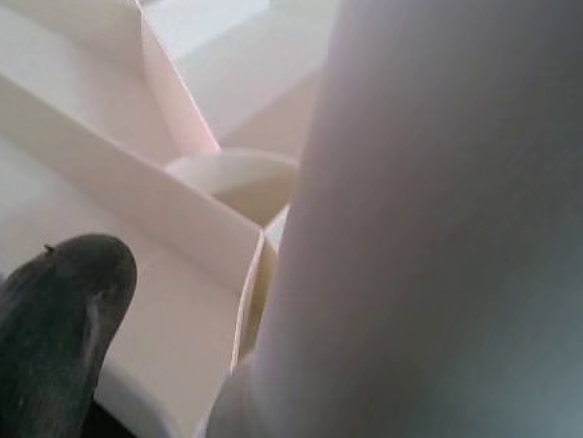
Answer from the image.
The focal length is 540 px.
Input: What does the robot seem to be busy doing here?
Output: It seems to be lining up a smooth, rounded grey piece with a ring-shaped opening in a ribbed pale part.
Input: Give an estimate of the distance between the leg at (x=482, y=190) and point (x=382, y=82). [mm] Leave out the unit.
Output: 16
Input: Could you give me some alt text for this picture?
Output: Close-up of a dark rounded fingertip and a large smooth grey shape in front of a pale, ribbed surface.
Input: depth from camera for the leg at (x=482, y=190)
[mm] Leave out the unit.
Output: 57
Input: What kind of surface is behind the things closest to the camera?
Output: It is a pale, off-white surface divided into sections by thin raised walls.
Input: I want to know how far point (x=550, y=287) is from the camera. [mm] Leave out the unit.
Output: 56
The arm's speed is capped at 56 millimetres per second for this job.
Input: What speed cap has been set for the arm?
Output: The arm's speed is capped at 56 millimetres per second.
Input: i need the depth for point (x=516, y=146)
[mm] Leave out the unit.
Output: 54
